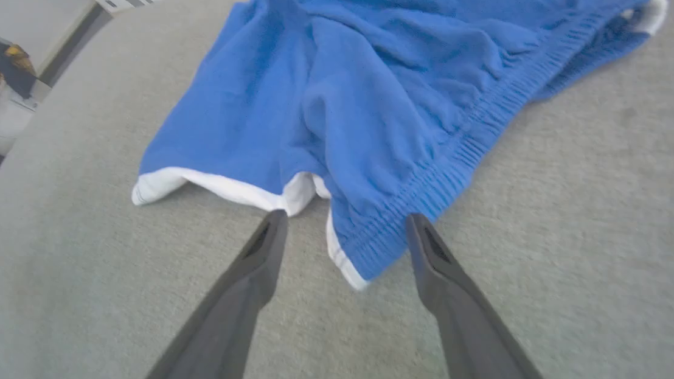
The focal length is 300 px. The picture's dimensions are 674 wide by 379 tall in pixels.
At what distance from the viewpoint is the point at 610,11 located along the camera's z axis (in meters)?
0.135

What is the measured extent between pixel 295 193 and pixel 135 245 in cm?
14.3

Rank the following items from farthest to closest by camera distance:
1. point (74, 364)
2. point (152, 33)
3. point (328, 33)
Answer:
point (152, 33)
point (74, 364)
point (328, 33)

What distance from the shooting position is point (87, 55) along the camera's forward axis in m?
0.447

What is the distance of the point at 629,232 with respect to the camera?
0.121 metres

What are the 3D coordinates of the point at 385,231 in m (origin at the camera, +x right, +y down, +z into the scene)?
(0.021, 0.018, 0.128)

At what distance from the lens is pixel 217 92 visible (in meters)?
0.211

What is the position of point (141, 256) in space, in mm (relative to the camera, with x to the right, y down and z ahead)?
(-141, 48, 214)

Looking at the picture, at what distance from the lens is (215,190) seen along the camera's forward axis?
189 mm

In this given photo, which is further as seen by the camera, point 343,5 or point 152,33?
point 152,33

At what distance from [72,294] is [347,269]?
0.246m

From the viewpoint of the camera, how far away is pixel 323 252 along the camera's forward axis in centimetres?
16.4

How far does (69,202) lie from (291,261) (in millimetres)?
256

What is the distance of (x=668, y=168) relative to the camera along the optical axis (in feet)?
0.408

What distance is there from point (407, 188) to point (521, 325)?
72mm

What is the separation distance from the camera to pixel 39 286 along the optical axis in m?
0.256

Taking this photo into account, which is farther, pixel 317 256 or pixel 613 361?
pixel 317 256

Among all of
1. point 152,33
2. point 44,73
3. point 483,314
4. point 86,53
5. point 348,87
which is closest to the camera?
point 483,314

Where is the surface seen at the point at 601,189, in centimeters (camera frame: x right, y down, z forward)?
(11.7, 0.0, 13.0)

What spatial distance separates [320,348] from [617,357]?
12.1 centimetres

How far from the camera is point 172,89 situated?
288mm

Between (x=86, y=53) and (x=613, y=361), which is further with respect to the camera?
(x=86, y=53)

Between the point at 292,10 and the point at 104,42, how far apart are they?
1.296ft
